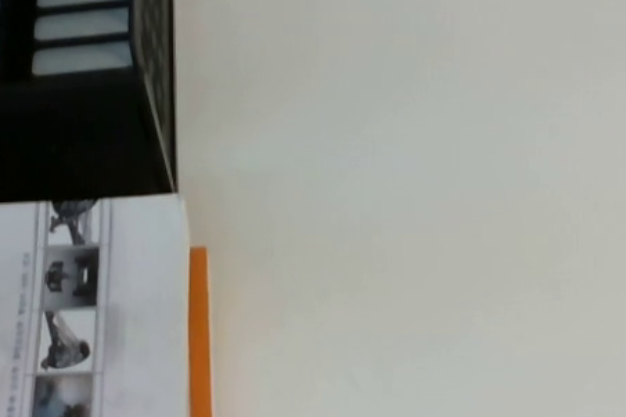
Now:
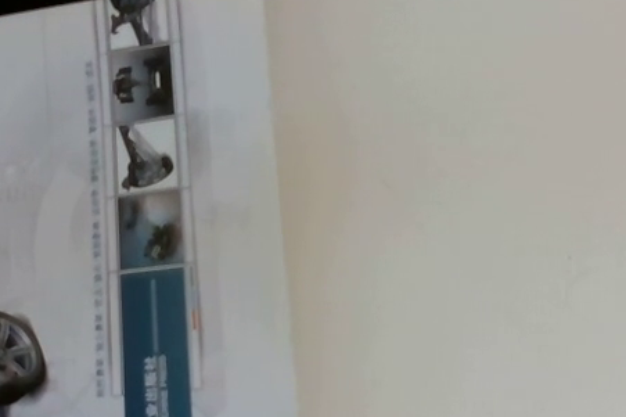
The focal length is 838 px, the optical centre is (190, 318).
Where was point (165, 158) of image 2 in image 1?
[83, 344]
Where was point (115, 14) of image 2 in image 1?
[55, 216]
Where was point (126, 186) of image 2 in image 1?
[45, 366]
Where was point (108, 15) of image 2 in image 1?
[49, 216]
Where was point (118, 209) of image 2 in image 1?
[34, 387]
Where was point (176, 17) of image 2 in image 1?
[108, 224]
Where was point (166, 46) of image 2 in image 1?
[96, 248]
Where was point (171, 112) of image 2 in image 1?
[93, 304]
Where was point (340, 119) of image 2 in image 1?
[250, 321]
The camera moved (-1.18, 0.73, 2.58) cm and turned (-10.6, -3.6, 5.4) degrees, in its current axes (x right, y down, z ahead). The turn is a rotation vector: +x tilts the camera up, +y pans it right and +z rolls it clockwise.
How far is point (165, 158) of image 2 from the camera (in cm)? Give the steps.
Match in image 1: (83, 344)
Lens distortion: small
Without the rotation = (83, 344) rotated by (10.6, 3.6, -5.4) degrees = (131, 196)
Parallax in y = 196 − 158 = 38 px
Pixels from centre = 196 − 318 = -122 px
Depth = (focal length × move down − pixels from centre × move ahead) / parallax = (838 × 0.73 − (-122) × 2.58) / 38 = (611.74 − (-314.76)) / 38 = 926.5 / 38 = 24.4 cm
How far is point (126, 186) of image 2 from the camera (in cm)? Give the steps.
Match in image 1: (45, 366)
Lens distortion: small
Without the rotation = (45, 366) rotated by (10.6, 3.6, -5.4) degrees = (96, 222)
Parallax in y = 222 − 186 = 36 px
Pixels from centre = 222 − 318 = -96 px
Depth = (focal length × move down − pixels from centre × move ahead) / parallax = (838 × 0.73 − (-96) × 2.58) / 36 = (611.74 − (-247.68)) / 36 = 859.42 / 36 = 23.9 cm
